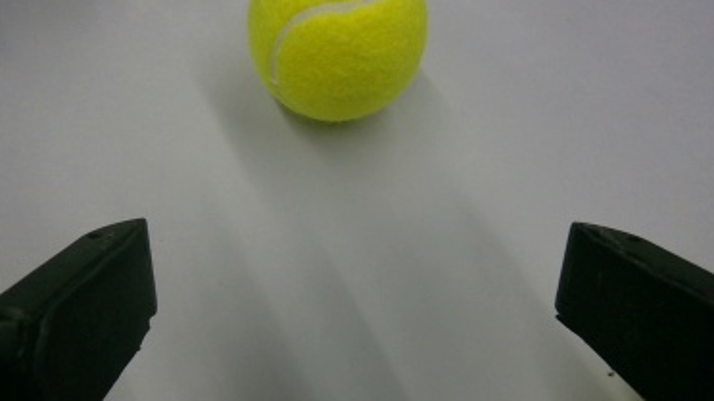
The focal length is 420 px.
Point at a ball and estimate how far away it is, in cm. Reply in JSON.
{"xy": [338, 45], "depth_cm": 12.8}
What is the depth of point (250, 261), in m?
0.15
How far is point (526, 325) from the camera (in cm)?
15.4
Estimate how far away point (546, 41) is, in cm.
21.5
